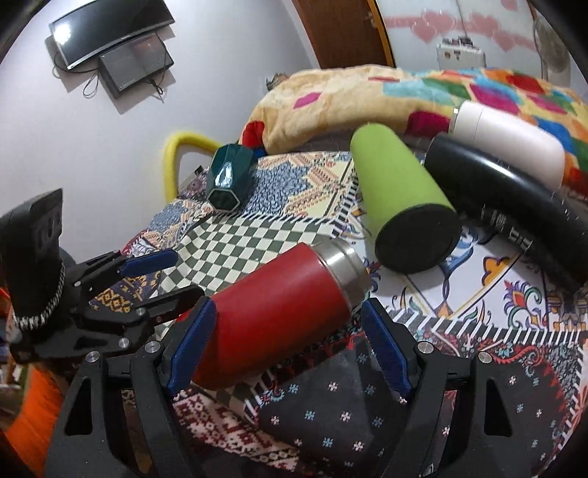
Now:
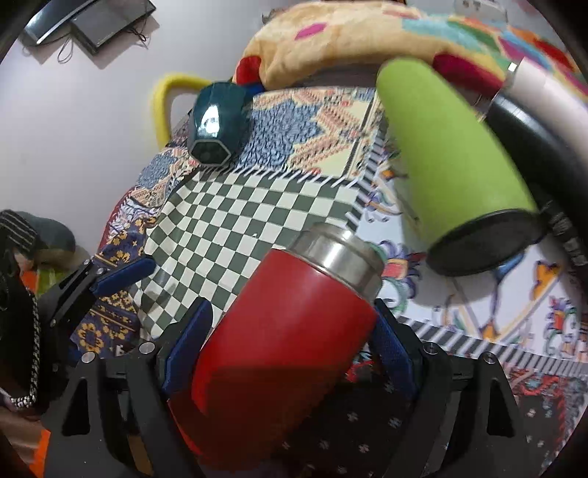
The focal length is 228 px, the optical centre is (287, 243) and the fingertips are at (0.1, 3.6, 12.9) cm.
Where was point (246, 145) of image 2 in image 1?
[251, 197]
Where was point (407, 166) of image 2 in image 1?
[367, 201]
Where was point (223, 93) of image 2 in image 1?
[235, 155]
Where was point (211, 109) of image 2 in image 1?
[227, 165]
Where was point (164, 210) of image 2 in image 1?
[183, 242]
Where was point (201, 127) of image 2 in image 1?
[218, 178]
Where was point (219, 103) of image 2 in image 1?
[232, 161]
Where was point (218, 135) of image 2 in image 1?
[231, 186]
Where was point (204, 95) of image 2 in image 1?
[220, 154]
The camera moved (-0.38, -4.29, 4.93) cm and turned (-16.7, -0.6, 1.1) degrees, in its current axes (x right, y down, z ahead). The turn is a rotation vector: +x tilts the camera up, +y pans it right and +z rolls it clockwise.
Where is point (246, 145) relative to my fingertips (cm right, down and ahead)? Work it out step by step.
Same point in image 1: (251, 197)
Lens distortion: too large to triangulate
Depth: about 23.6 cm
Right of the camera: about -4.6 cm
Down from the camera: about -11.0 cm
From the fingertips = (right, down, depth) - fingertips = (-4.6, -11.0, 23.6) - (0.1, 3.6, 12.9) = (-4.7, -14.6, 10.7) cm
Between the fingers? no
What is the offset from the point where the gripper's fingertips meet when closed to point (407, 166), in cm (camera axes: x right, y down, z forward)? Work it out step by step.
Same point in image 1: (367, 201)
Lens distortion: too large to triangulate
Depth: about 11.1 cm
Right of the camera: about 6.8 cm
Down from the camera: about -4.4 cm
From the fingertips = (right, down, depth) - fingertips = (6.8, -4.4, 11.1) - (0.1, 3.6, 12.9) = (6.7, -8.0, -1.8) cm
Between the fingers? no
